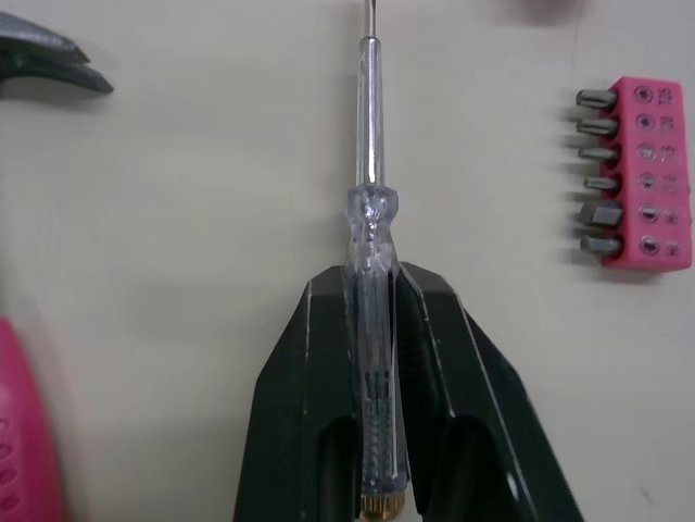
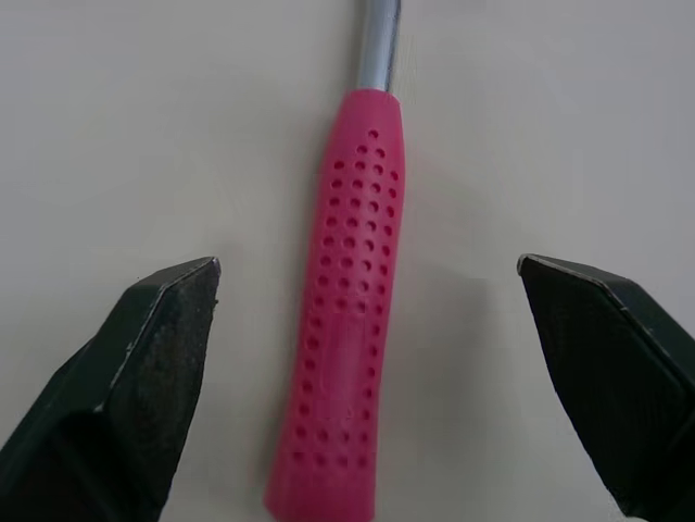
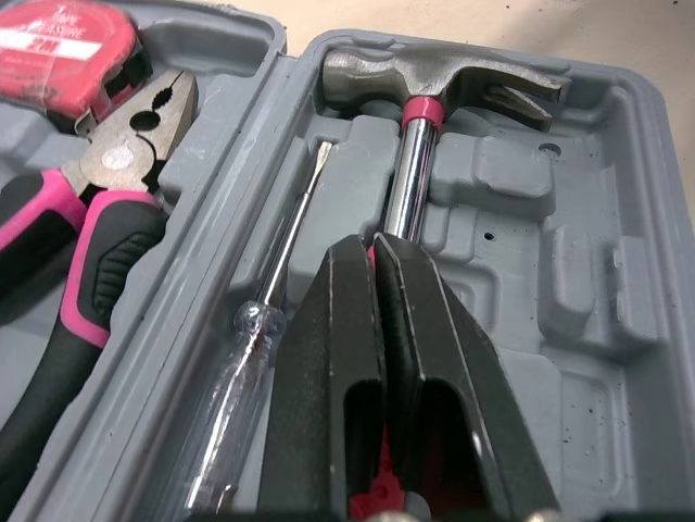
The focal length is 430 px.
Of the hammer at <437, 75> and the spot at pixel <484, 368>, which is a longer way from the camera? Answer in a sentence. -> Of the hammer at <437, 75> and the spot at pixel <484, 368>, the more remote from the camera is the hammer at <437, 75>.
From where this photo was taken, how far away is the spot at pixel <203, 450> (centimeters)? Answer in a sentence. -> The scene depth at the spot at pixel <203, 450> is 9.1 cm.
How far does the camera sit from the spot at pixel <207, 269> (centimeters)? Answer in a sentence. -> From the lens, the spot at pixel <207, 269> is about 10.1 cm away.
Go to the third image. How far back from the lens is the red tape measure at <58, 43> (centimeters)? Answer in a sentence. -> The image puts the red tape measure at <58, 43> at a depth of 14.5 cm.
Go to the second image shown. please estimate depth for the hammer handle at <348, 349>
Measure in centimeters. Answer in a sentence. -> The hammer handle at <348, 349> lies at roughly 9.8 cm from the camera.
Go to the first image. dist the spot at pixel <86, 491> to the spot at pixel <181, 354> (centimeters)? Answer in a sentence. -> Measured point to point, the spot at pixel <86, 491> and the spot at pixel <181, 354> are 3.6 cm apart.
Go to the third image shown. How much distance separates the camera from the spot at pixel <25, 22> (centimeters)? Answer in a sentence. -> The z-distance from the camera to the spot at pixel <25, 22> is 15.0 cm.
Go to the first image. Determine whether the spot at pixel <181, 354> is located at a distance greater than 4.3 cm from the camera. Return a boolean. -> true
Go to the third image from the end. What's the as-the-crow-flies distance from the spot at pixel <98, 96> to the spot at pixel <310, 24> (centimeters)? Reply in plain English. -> Straight-line distance, the spot at pixel <98, 96> to the spot at pixel <310, 24>: 6.0 cm.
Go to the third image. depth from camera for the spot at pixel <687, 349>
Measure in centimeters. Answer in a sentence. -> The spot at pixel <687, 349> lies at roughly 9.2 cm from the camera.
